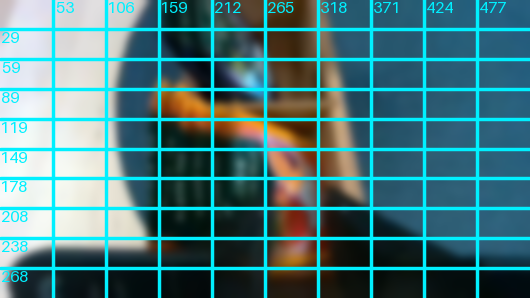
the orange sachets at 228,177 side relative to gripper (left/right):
left
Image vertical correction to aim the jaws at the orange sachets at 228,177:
up
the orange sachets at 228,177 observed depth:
10.3 centimetres
